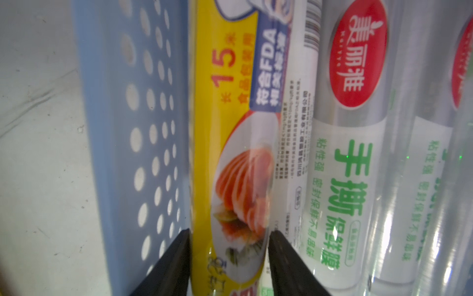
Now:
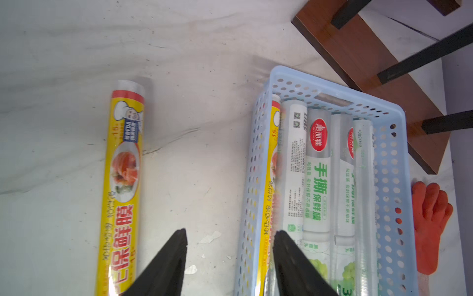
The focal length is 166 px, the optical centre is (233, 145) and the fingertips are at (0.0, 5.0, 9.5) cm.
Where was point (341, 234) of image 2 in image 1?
[386, 280]
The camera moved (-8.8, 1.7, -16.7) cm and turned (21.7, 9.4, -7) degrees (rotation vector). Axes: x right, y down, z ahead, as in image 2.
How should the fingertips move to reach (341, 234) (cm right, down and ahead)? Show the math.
Same point in image 1: (386, 280)
Lens distortion: small
Without the rotation = (386, 280) rotated by (-21.7, -9.4, 7) degrees = (380, 426)
Parallax in y = 426 − 234 = 192 px
Pixels from centre = 426 − 145 = 281 px
Depth = (focal length × move down − pixels from centre × move ahead) ÷ parallax = (166 × 1.7 − 281 × (-16.7)) ÷ 192 = (282.2 − (-4692.7)) ÷ 192 = 4974.9 ÷ 192 = 25.9 cm
Right of the camera ≈ 17.0 cm
Down from the camera ≈ 13.0 cm
From the fingertips = (right, down, depth) − fingertips = (17.0, 13.0, 25.9) − (0.0, 5.0, 9.5) = (17.0, 8.0, 16.4) cm
Between the fingers? no
